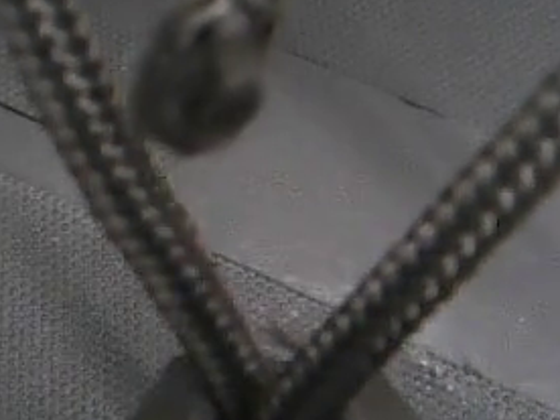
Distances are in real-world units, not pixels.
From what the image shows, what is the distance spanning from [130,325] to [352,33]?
7.2 centimetres

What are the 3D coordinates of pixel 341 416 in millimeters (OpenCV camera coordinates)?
(6, 21, 100)

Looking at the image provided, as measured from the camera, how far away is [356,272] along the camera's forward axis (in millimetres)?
177

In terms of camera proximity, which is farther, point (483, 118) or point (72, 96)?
point (483, 118)

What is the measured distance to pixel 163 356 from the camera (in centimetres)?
17.0

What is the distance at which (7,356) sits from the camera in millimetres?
168

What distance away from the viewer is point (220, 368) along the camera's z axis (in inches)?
3.99

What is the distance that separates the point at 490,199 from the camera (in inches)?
3.46

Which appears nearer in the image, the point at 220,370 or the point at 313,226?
the point at 220,370

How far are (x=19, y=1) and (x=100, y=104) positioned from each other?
11 mm

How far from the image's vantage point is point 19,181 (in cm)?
18.0

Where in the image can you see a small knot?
(201,84)

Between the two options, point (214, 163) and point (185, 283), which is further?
point (214, 163)

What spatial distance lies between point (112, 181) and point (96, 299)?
0.278ft

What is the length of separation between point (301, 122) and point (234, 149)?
14 mm

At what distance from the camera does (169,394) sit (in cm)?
10.4

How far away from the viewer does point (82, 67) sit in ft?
0.287

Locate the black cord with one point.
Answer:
[104,149]

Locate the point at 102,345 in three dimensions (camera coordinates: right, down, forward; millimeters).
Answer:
(-30, 23, 170)
